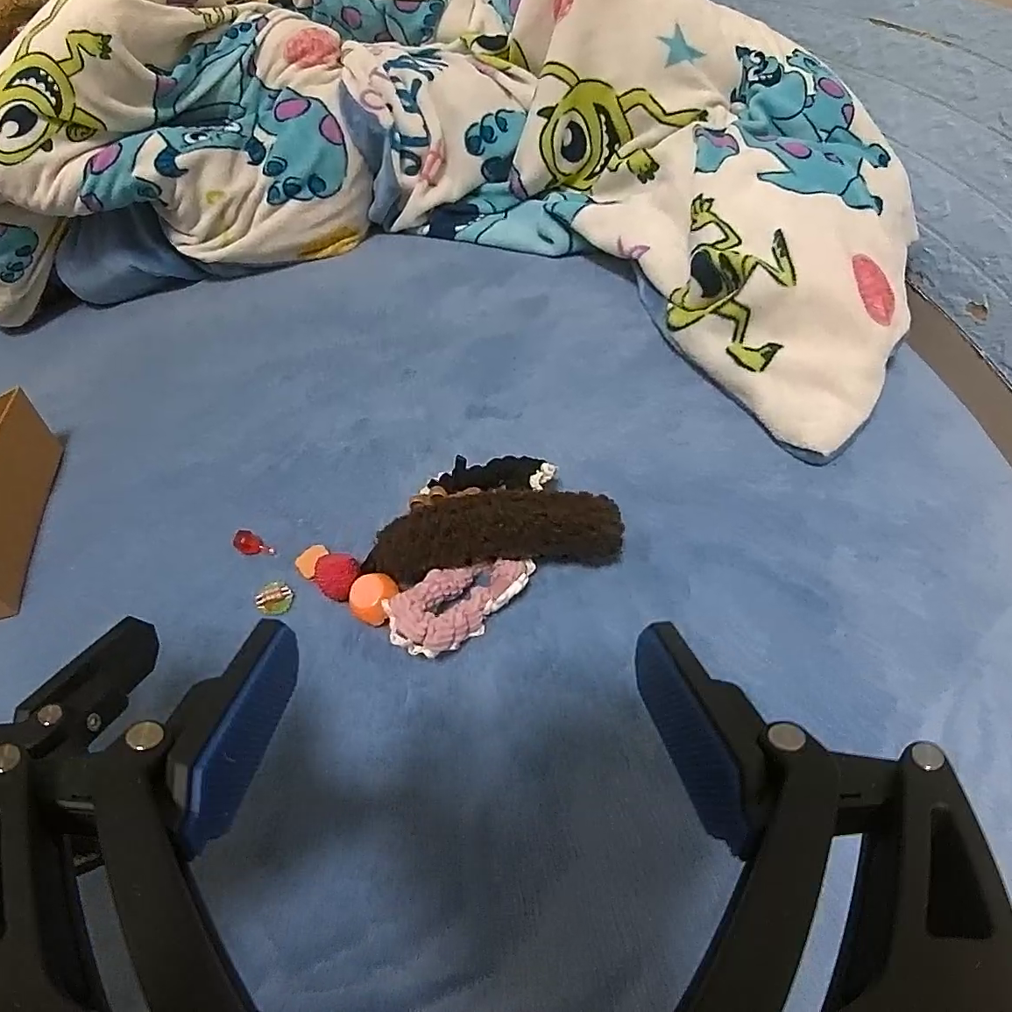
Query: Locate a red charm with one point.
Result: (247, 541)
Query: How wide must the gripper open to fit around the pink crocheted scrunchie? [metres]
Result: 0.038
Query: Where in the image can you see a brown cardboard box?
Result: (6, 487)
